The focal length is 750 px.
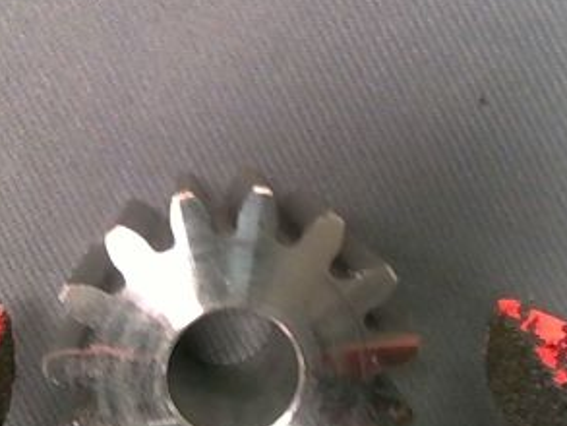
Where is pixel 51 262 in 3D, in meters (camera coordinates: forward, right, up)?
(0.105, -0.033, -0.007)

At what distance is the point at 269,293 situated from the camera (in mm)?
82

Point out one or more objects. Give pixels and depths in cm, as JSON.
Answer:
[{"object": "smaller gear", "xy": [229, 388], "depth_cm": 9.8}]

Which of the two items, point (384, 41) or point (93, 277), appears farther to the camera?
point (384, 41)

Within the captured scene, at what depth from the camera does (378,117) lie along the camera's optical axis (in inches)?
4.27

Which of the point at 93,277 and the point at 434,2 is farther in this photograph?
the point at 434,2

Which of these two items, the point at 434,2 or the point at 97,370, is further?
the point at 434,2

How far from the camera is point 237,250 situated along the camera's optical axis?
0.082 meters

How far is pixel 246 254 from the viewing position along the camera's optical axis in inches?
3.22

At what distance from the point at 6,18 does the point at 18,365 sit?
0.050 m

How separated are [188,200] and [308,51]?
0.116 ft

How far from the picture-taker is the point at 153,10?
4.01 inches

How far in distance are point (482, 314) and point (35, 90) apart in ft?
0.238

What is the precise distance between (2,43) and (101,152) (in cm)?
2.1

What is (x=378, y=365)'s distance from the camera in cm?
9.5

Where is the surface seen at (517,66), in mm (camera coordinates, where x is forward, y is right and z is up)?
(110, 34, 21)

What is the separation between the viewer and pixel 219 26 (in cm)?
10.4

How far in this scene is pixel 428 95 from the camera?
10.9 centimetres
